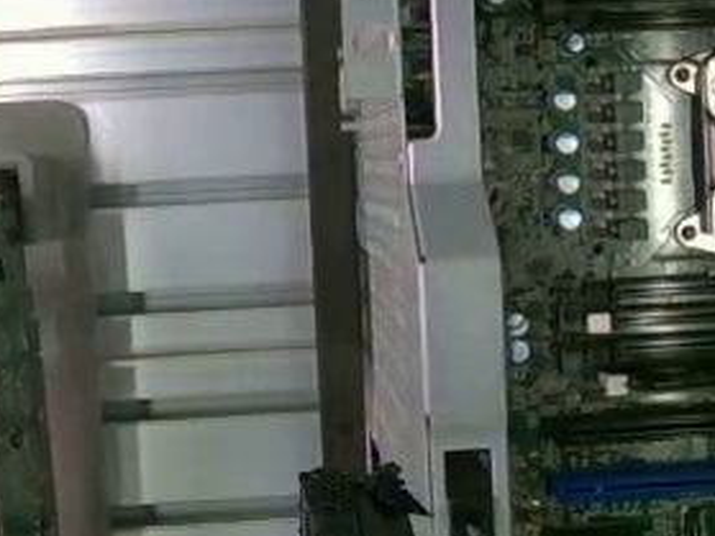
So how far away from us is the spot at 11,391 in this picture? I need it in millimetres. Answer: 310
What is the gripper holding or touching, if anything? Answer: Nothing that can be seen
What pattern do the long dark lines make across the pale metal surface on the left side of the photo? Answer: Stripes
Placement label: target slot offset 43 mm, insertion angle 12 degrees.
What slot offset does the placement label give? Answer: The label gives a slot offset of 43 mm.
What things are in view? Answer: There are green circuit boards with small round components, a long blue slot, grey metal panels, a dark vertical strip and a black object at the bottom.
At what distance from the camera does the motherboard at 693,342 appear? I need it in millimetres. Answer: 368
